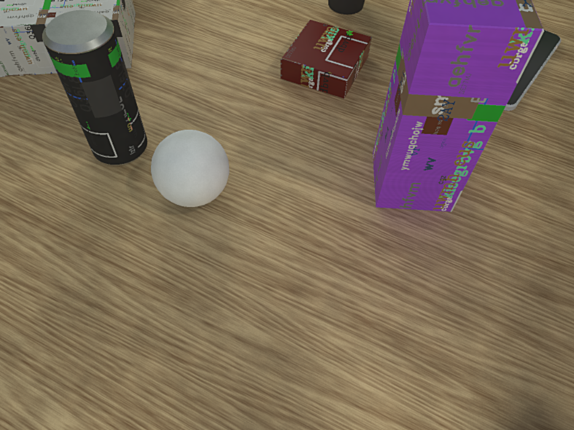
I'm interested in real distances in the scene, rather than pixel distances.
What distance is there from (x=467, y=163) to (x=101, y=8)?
0.401 metres

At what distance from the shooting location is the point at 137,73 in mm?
547

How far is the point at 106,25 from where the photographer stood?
0.375 m

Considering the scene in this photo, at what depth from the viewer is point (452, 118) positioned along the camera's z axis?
0.354 meters

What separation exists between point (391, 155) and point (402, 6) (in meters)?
0.339

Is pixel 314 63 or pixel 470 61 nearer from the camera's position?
pixel 470 61

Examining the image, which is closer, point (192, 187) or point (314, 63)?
point (192, 187)

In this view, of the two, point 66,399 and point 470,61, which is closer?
point 470,61

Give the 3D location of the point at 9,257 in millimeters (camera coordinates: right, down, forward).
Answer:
(-232, 36, 409)

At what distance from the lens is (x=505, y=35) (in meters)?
0.297

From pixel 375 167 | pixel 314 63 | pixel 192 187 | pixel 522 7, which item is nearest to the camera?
pixel 522 7

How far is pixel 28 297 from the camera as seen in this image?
0.388 m

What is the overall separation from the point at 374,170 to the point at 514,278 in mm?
154

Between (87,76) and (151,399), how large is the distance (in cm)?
24.7

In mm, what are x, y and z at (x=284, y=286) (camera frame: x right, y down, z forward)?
(-2, 58, 399)

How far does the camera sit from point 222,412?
342 mm

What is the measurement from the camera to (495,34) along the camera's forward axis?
29.7 cm

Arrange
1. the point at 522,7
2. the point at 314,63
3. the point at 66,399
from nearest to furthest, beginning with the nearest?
the point at 522,7 → the point at 66,399 → the point at 314,63

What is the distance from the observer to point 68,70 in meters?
0.375

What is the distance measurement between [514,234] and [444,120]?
14.5 centimetres

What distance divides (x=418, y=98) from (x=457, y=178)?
0.098 meters

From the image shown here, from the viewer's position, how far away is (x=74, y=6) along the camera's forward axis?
0.514 meters

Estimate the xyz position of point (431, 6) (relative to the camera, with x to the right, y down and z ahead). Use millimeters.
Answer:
(90, -129, 304)
